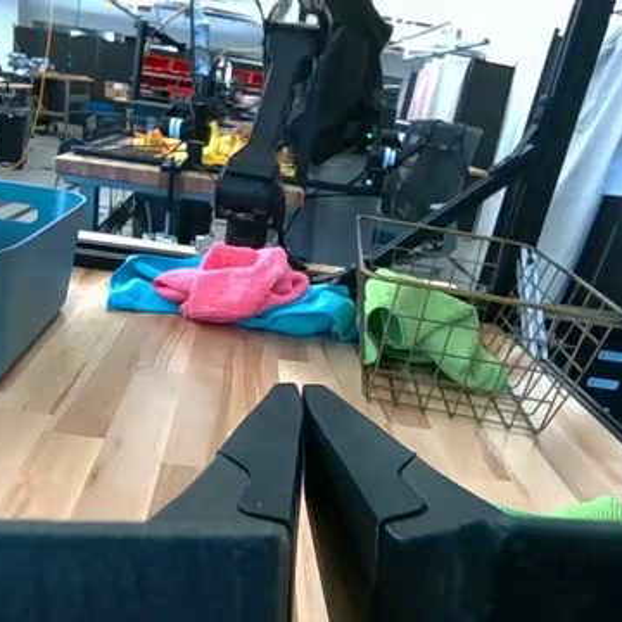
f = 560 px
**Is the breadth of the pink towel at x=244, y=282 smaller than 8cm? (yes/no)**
No.

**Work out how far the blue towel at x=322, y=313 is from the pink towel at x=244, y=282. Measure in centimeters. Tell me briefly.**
Around 9cm, point to point.

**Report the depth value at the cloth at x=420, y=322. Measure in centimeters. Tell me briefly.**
Roughly 55cm.

